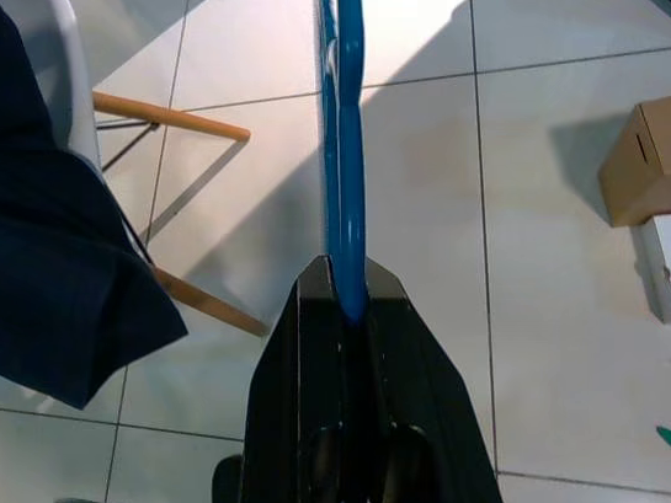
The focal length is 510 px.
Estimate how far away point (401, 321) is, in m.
0.077
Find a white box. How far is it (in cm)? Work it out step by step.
Position in the image: (670, 263)
Edges: (666, 215), (666, 322)
Apparent span = 322 - 215 = 107 px
Real span ≈ 12.2 cm
Depth = focal length * real span / apparent span = 510 * 12.2 / 107 = 58.1 cm
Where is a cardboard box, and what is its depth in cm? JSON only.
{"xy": [648, 167], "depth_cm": 50.3}
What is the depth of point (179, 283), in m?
0.833
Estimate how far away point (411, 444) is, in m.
0.064
